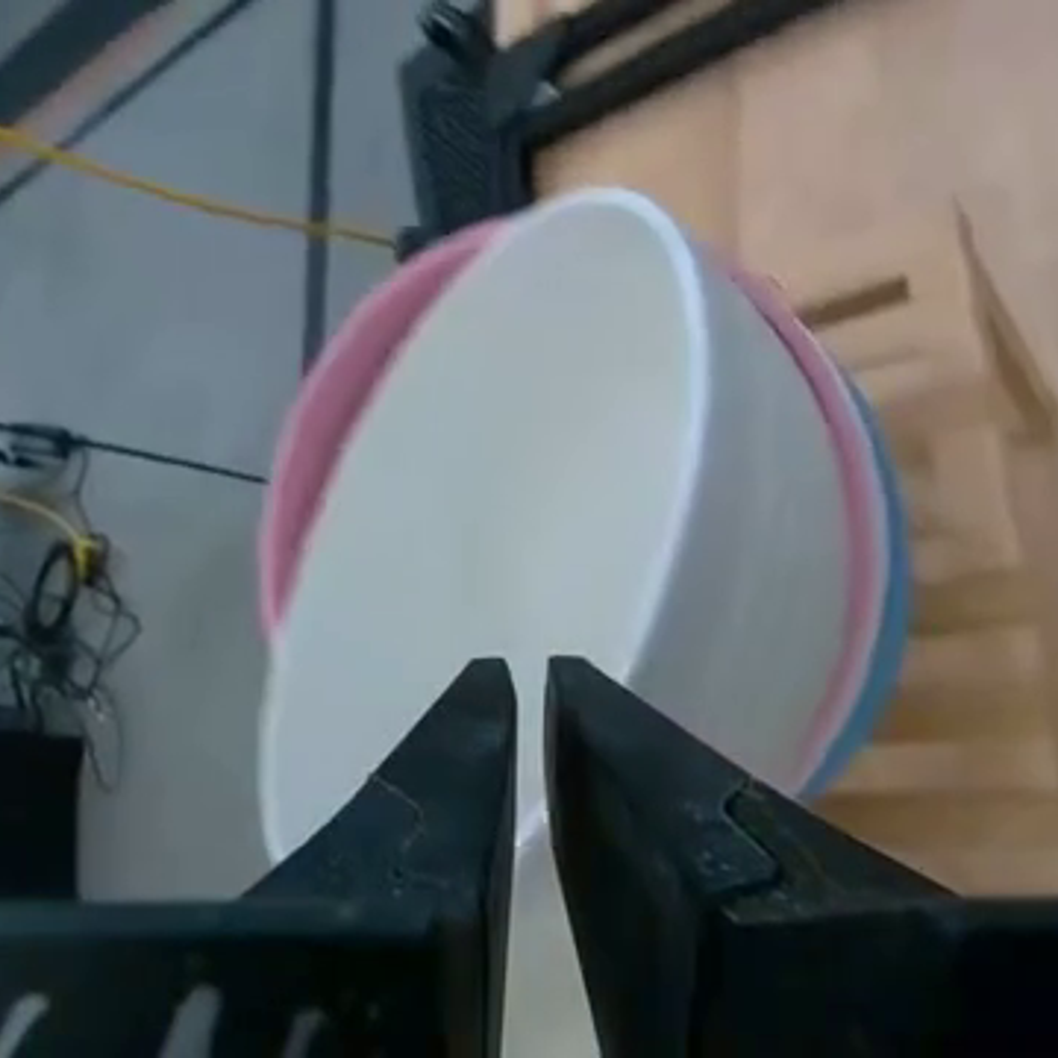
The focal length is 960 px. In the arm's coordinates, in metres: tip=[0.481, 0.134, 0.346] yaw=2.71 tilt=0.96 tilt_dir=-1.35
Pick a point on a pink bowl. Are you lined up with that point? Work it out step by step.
Pink bowl: at (342, 383)
Spot straight below the gripper: (963, 804)
Error right in the picture ≈ -0.101 m
Error up in the picture ≈ 0.104 m
Picture right, in the arm's axes = (cos(yaw), sin(yaw)) = (cos(2.71), sin(2.71)) = (-0.908, 0.418)
Picture up, in the arm's axes = (-sin(yaw), cos(yaw)) = (-0.418, -0.908)
Move = error right · picture right + error up · picture up = -0.101 · (-0.908, 0.418) + 0.104 · (-0.418, -0.908) = (0.048, -0.137) m
Goal = tip + move = (0.481, 0.134) + (0.048, -0.137) = (0.529, -0.003) m
Length of the move = √(0.048² + (-0.137)²) = 0.145 m
Lined up (within 0.02 m)? 0.145 ≥ 0.02, so no
